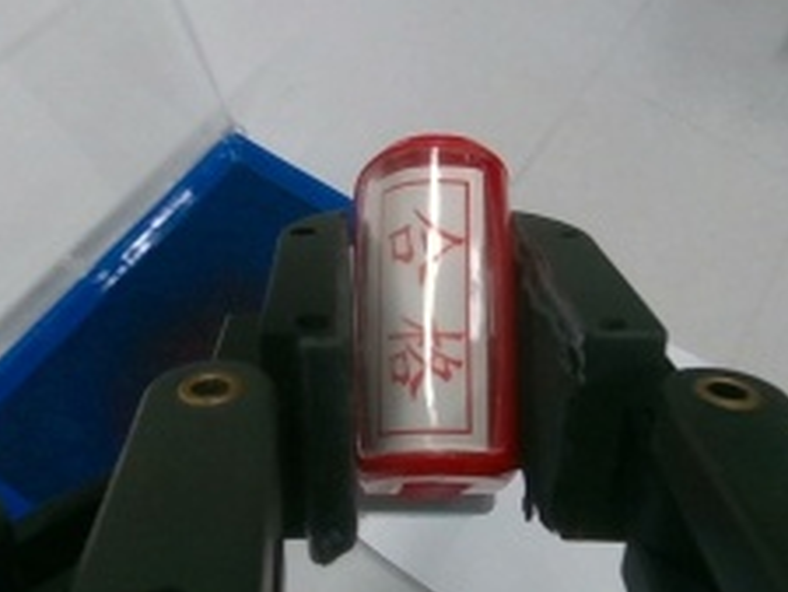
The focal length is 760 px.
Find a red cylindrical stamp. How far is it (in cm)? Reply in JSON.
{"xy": [432, 243], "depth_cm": 9.9}
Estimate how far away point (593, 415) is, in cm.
8.4
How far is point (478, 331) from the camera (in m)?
0.098
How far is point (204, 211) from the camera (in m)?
0.230
